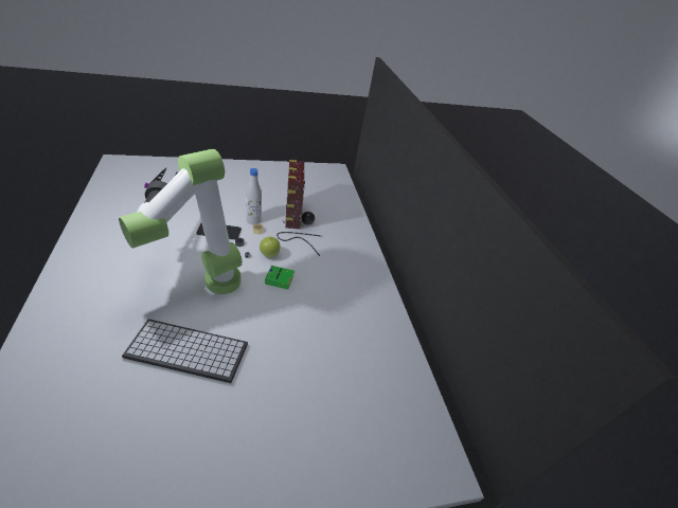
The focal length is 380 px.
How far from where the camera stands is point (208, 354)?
3.429 ft

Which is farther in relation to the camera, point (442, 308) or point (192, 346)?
point (442, 308)

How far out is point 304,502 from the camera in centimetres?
83.0

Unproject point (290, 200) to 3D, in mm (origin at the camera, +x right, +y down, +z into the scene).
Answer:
(-185, -205, 1453)

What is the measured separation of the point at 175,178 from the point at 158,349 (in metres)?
0.47

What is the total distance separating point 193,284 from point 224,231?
0.785 ft

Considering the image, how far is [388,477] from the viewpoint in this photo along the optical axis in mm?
892

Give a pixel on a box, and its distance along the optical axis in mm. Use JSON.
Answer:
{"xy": [279, 277], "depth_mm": 1288}

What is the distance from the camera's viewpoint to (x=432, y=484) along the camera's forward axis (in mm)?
896

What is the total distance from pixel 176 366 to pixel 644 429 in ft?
8.40

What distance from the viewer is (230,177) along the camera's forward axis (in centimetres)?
176.2

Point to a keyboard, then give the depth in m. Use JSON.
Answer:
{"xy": [186, 350], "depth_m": 1.043}

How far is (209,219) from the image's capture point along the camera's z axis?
109.9 cm

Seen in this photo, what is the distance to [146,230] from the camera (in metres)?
0.99

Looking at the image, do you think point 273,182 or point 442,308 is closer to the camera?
point 442,308

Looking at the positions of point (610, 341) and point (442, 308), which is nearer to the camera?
point (610, 341)

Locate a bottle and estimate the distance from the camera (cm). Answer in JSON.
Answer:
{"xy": [253, 199], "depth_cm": 144.6}

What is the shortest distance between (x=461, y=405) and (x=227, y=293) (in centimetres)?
78.9

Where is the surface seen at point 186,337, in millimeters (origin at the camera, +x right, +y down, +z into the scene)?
(-431, 236, 1075)

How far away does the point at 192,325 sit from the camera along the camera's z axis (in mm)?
1127
